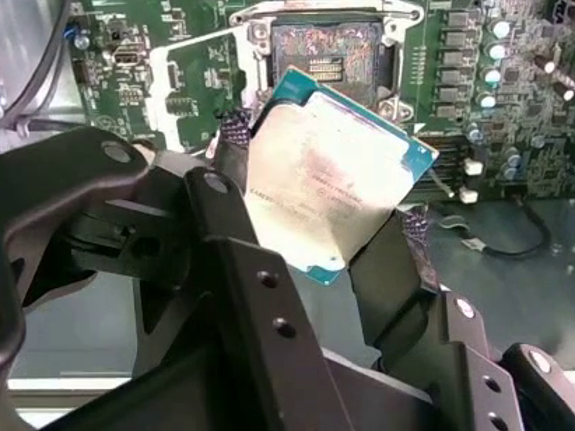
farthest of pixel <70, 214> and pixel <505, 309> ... pixel <505, 309>
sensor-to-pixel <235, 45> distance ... 30.6 centimetres
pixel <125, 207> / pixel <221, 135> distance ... 4.2 centimetres
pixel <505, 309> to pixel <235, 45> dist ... 20.0 centimetres
